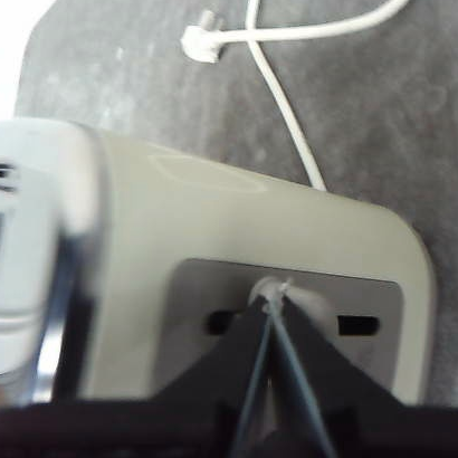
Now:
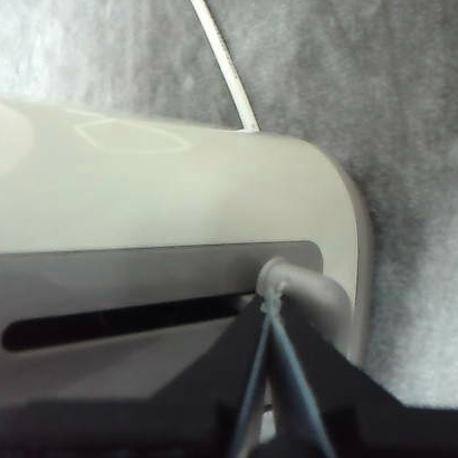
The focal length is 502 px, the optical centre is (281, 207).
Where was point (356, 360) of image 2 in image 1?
[418, 397]
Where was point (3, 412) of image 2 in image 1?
on the gripper
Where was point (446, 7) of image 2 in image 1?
out of view
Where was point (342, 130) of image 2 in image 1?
[407, 199]
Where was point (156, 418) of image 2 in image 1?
on the gripper
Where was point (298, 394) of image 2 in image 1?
on the gripper
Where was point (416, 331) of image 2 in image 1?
out of view
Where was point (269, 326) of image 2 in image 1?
on the gripper
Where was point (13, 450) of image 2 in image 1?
on the gripper
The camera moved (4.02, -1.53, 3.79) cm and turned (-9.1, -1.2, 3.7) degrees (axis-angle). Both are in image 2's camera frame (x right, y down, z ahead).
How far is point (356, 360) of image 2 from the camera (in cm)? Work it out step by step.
In image 1: (418, 397)
Lens distortion: small
Without the rotation = (418, 397) rotated by (9.1, 1.2, -3.7) degrees = (432, 302)
Shift in x = 432 − 356 = 76 px
Pixels from centre = 432 − 281 = 151 px
Depth = (focal length × move right − pixels from centre × move ahead) ÷ shift = (502 × 4.02 − 151 × 3.79) ÷ 76 = (2018.04 − 572.29) ÷ 76 = 1445.75 ÷ 76 = 19.0 cm
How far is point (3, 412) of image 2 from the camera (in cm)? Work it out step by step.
In image 1: it moves with the camera, so can't triangulate
Estimated depth ≈ 5.6 cm
